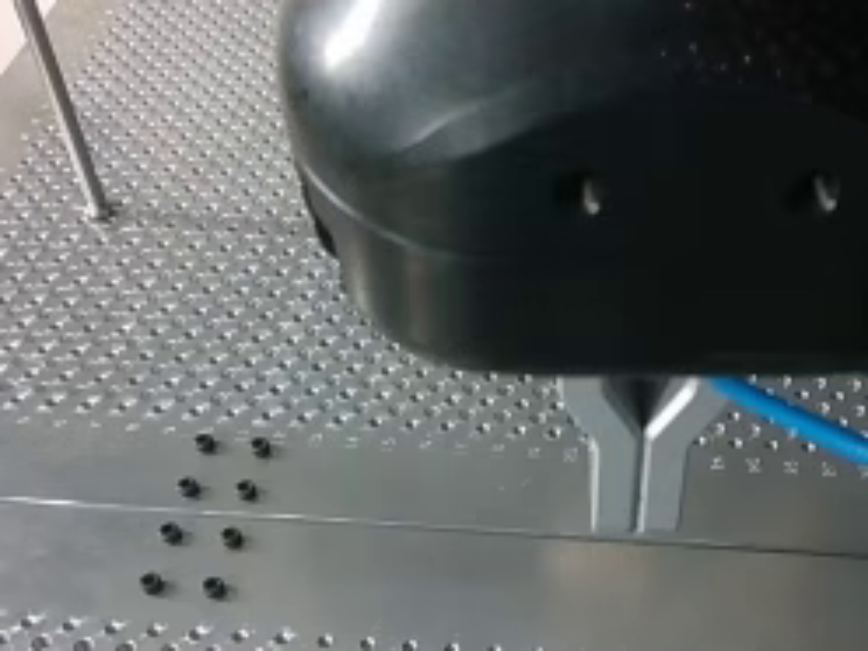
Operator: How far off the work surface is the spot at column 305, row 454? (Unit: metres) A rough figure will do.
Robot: 0.00 m
